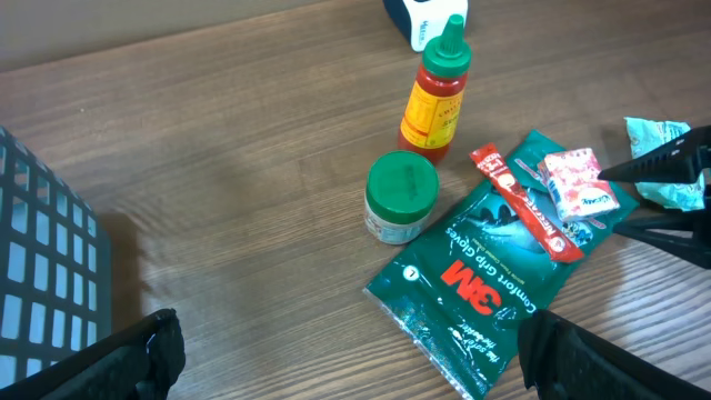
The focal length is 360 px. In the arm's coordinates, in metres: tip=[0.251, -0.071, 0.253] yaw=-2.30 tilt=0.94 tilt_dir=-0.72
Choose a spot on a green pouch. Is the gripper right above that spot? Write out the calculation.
Green pouch: pixel (472, 277)
Going straight down, the gripper lands at: (358, 371)
Offset right in the picture ≈ 0.113 m
Offset up in the picture ≈ 0.084 m
Picture right, in the arm's axes = (cos(yaw), sin(yaw)) = (cos(-2.30), sin(-2.30)) = (-0.666, -0.746)
Picture up, in the arm's axes = (-sin(yaw), cos(yaw)) = (0.746, -0.666)
Move = offset right × picture right + offset up × picture up = 0.113 × (-0.666, -0.746) + 0.084 × (0.746, -0.666) = (-0.013, -0.140) m
Target = tip + move = (0.251, -0.071) + (-0.013, -0.140) = (0.238, -0.211) m
Length of the move = √((-0.013)² + (-0.140)²) = 0.141 m
Lined up (within 0.02 m)? 0.141 ≥ 0.02, so no
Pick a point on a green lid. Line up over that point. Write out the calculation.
Green lid: pixel (403, 181)
Going straight down, the gripper lands at: (358, 371)
Offset right in the picture ≈ 0.041 m
Offset up in the picture ≈ 0.152 m
Picture right, in the arm's axes = (cos(yaw), sin(yaw)) = (cos(-2.30), sin(-2.30)) = (-0.666, -0.746)
Picture up, in the arm's axes = (-sin(yaw), cos(yaw)) = (0.746, -0.666)
Move = offset right × picture right + offset up × picture up = 0.041 × (-0.666, -0.746) + 0.152 × (0.746, -0.666) = (0.086, -0.132) m
Target = tip + move = (0.251, -0.071) + (0.086, -0.132) = (0.337, -0.203) m
Length of the move = √(0.086² + (-0.132)²) = 0.158 m
Lined up to begin with (within 0.02 m)? 0.158 ≥ 0.02, so no
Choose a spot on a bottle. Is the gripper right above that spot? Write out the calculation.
Bottle: pixel (428, 123)
Going straight down, the gripper lands at: (358, 371)
Offset right in the picture ≈ 0.070 m
Offset up in the picture ≈ 0.219 m
Picture right, in the arm's axes = (cos(yaw), sin(yaw)) = (cos(-2.30), sin(-2.30)) = (-0.666, -0.746)
Picture up, in the arm's axes = (-sin(yaw), cos(yaw)) = (0.746, -0.666)
Move = offset right × picture right + offset up × picture up = 0.070 × (-0.666, -0.746) + 0.219 × (0.746, -0.666) = (0.117, -0.198) m
Target = tip + move = (0.251, -0.071) + (0.117, -0.198) = (0.368, -0.269) m
Length of the move = √(0.117² + (-0.198)²) = 0.230 m
Lined up (within 0.02 m)? 0.230 ≥ 0.02, so no
